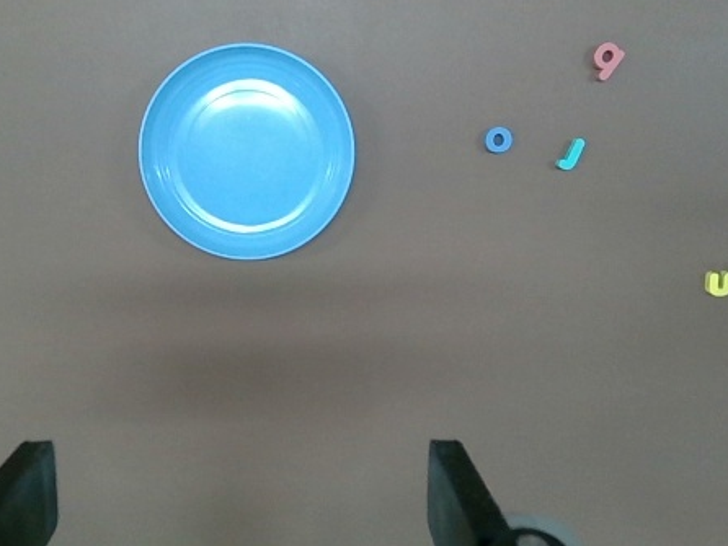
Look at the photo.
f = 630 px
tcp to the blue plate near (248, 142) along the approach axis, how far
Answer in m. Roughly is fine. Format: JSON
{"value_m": 0.44}
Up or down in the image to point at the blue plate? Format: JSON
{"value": "up"}
